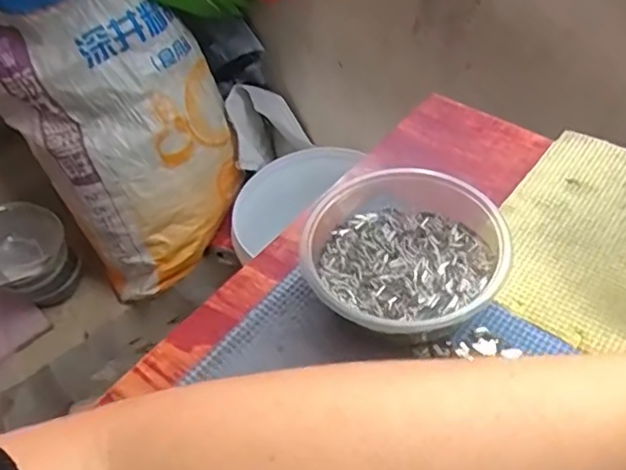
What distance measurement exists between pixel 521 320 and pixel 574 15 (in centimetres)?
40.4

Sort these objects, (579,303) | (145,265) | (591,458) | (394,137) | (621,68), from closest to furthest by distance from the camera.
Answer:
(591,458) → (579,303) → (394,137) → (621,68) → (145,265)

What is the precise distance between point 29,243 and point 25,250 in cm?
1.7

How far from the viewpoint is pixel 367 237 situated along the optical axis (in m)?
0.381

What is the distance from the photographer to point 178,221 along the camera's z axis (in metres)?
0.994

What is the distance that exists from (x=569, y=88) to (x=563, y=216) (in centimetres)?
31.9

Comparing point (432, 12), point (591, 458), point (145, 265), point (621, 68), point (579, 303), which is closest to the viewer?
point (591, 458)

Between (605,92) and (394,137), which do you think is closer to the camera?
(394,137)

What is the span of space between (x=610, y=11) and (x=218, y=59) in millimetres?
695

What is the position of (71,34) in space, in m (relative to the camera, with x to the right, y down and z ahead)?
(-0.333, -0.277, 0.895)

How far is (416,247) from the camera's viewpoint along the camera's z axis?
0.375m

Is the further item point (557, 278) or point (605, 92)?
point (605, 92)

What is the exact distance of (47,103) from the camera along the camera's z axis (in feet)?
3.118

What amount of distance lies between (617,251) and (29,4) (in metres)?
0.973

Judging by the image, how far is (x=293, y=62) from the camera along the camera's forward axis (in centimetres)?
118.5

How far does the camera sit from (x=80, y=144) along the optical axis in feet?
3.182

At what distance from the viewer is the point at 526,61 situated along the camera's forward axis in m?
0.703

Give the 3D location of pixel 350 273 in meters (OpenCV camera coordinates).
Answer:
(0.021, 0.022, 0.366)

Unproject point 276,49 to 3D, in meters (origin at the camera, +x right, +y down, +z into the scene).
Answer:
(-0.066, -0.340, 1.176)

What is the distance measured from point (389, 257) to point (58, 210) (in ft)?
2.845

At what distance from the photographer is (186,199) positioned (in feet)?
3.277

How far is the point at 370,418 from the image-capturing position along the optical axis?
0.208 m

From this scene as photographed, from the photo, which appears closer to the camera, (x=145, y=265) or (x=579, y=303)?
(x=579, y=303)
